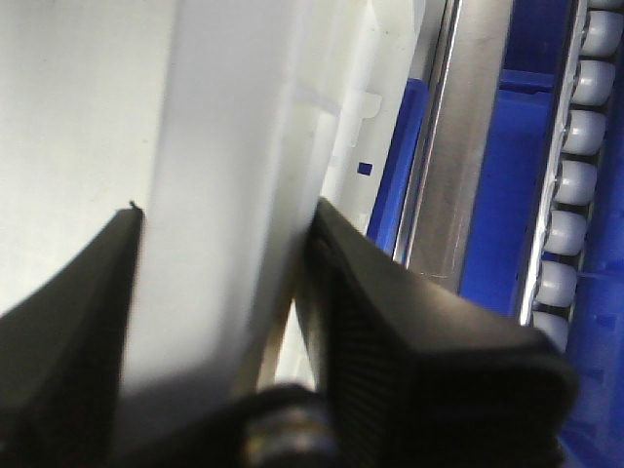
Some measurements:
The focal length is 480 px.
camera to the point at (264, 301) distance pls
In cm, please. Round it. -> 9 cm
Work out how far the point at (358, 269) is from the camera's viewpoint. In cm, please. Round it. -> 8 cm
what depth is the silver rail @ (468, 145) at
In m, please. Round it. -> 0.29 m
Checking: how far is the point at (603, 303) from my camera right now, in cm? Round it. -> 28 cm
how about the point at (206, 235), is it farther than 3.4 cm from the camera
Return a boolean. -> true
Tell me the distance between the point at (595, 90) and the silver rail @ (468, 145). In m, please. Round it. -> 0.10 m
